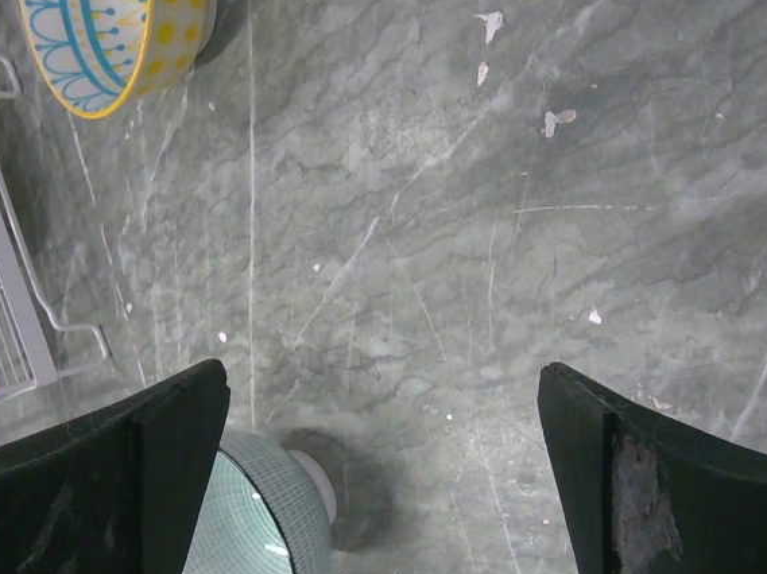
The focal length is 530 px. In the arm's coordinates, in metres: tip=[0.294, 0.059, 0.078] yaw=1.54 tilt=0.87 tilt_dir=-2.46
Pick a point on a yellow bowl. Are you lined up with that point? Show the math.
Yellow bowl: pixel (109, 41)
Where the gripper would land if it went straight down: (505, 313)
Error right in the image ≈ -0.228 m
Error up in the image ≈ 0.118 m
Image right, in the arm's axes = (cos(yaw), sin(yaw)) = (cos(1.54), sin(1.54)) = (0.031, 1.000)
Image up, in the arm's axes = (-sin(yaw), cos(yaw)) = (-1.000, 0.031)
Move = error right × image right + error up × image up = -0.228 × (0.031, 1.000) + 0.118 × (-1.000, 0.031) = (-0.125, -0.224) m
Goal = tip + move = (0.294, 0.059) + (-0.125, -0.224) = (0.169, -0.165) m
Distance to move = √((-0.125)² + (-0.224)²) = 0.257 m
Lined up (within 0.02 m)? 0.257 ≥ 0.02, so no
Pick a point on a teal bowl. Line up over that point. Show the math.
Teal bowl: pixel (264, 539)
Where the gripper would land if it went straight down: (505, 313)
Error right in the image ≈ -0.131 m
Error up in the image ≈ -0.154 m
Image right, in the arm's axes = (cos(yaw), sin(yaw)) = (cos(1.54), sin(1.54)) = (0.031, 1.000)
Image up, in the arm's axes = (-sin(yaw), cos(yaw)) = (-1.000, 0.031)
Move = error right × image right + error up × image up = -0.131 × (0.031, 1.000) + (-0.154) × (-1.000, 0.031) = (0.150, -0.136) m
Goal = tip + move = (0.294, 0.059) + (0.150, -0.136) = (0.444, -0.077) m
Distance to move = √(0.150² + (-0.136)²) = 0.202 m
Lined up to begin with (within 0.02 m)? 0.202 ≥ 0.02, so no
